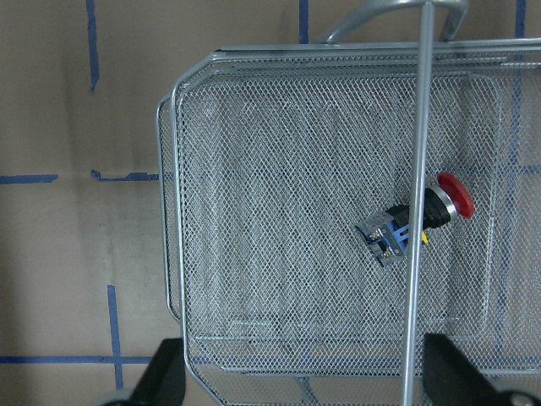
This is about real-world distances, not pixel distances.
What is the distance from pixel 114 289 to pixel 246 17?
0.364 m

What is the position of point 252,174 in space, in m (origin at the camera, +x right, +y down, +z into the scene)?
(-0.022, -0.031, 0.436)

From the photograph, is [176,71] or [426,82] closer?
[426,82]

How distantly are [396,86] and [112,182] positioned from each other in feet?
1.121

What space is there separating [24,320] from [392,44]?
21.13 inches

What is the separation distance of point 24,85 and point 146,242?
9.21 inches

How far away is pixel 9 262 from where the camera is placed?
49.6cm

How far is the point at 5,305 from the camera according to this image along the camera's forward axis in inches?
19.87

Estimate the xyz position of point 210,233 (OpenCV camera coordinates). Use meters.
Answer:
(-0.071, 0.034, 0.448)

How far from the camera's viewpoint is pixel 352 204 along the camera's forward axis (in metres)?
0.441

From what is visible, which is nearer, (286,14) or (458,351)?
(458,351)

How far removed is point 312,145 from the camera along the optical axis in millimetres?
424

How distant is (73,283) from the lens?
496 mm

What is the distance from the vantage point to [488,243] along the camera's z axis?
42.6 centimetres

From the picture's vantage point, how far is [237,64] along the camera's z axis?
28.5cm

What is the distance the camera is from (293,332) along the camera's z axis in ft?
1.510

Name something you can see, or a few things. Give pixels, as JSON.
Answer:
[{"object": "shelf", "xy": [175, 212]}]

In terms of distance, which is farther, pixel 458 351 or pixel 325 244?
pixel 325 244
